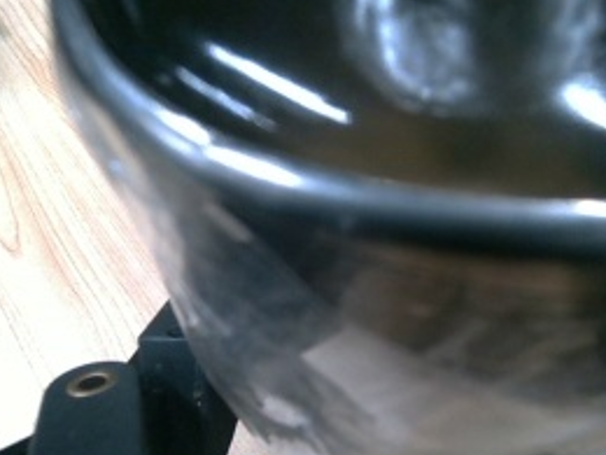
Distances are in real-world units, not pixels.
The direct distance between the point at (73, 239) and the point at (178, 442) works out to 0.17 m.
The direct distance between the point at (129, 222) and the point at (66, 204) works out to 0.03 m.
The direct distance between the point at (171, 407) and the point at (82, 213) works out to 0.18 m.
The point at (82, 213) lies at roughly 0.24 m from the camera.
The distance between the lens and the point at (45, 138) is 0.27 m.
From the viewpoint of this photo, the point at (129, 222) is 0.23 m away.
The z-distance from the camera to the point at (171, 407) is 0.07 m.
